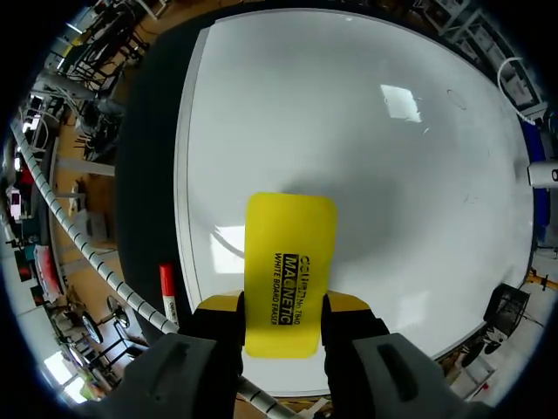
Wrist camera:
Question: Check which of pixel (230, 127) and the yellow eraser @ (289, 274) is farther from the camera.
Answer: Looks like pixel (230, 127).

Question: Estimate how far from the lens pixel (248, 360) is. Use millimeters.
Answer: Pixel (248, 360) sits about 166 mm away.

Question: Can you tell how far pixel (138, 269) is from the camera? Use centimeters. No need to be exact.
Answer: About 18 cm from the camera.

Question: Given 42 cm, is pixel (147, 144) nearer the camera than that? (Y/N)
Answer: Y

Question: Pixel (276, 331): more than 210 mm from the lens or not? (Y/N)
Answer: N

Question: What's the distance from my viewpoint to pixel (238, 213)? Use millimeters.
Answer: I'd say 161 mm.

